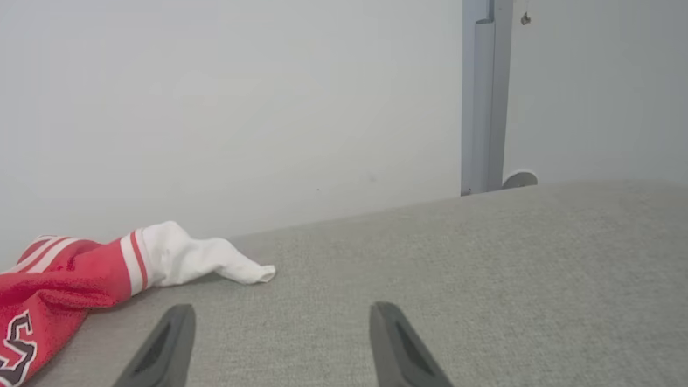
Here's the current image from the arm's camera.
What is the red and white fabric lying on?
On the grey fabric surface.
Where along the depth axis is point (x=431, y=8), counting from the camera in cm? Answer in a sentence.
From the lens, point (x=431, y=8) is about 46 cm away.
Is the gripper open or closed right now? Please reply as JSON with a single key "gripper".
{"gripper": "open"}
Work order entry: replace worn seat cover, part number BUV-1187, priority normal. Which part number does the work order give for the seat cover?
The work order gives the part number BUV-1187.
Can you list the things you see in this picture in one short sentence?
I can see a red and white piece of fabric, a grey cloth-like surface, pale walls, a grey vertical post and two gripper fingers.
